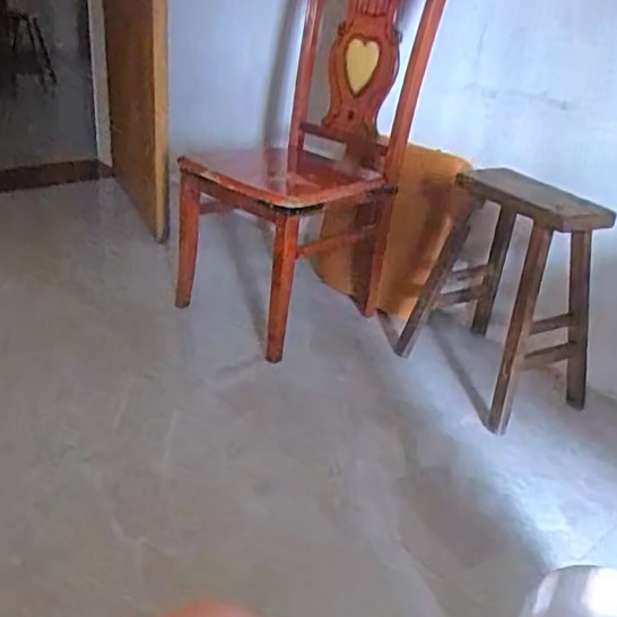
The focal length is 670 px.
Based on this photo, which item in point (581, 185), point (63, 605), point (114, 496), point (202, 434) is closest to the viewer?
point (63, 605)

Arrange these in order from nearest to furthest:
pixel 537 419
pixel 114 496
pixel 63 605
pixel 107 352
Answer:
pixel 63 605
pixel 114 496
pixel 537 419
pixel 107 352

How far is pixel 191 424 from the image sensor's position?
1451 mm

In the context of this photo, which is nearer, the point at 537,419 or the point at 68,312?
the point at 537,419

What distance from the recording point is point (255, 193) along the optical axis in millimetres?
1674

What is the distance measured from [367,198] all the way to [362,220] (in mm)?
74

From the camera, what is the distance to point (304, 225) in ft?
6.404

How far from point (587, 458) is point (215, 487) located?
2.777 ft

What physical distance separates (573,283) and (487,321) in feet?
1.763

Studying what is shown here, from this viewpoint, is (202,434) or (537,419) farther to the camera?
(537,419)

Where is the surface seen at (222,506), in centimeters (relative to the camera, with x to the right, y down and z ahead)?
(-16.5, 38.0, 126.5)

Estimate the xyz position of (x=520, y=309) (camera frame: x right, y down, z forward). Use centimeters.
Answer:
(49.6, 0.2, 156.2)

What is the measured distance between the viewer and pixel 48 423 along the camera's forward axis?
145.2 centimetres

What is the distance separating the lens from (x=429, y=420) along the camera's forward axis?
1656 mm

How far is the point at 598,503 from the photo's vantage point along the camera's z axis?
1385 mm

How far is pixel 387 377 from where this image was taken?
179.0 cm

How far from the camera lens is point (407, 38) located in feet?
5.991

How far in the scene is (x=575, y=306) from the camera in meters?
1.562

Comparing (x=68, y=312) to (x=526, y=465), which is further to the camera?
(x=68, y=312)

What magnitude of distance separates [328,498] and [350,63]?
1.323 meters

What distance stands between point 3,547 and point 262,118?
1780 millimetres

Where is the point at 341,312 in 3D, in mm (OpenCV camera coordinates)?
(100, 13, 2005)

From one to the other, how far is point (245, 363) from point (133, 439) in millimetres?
540
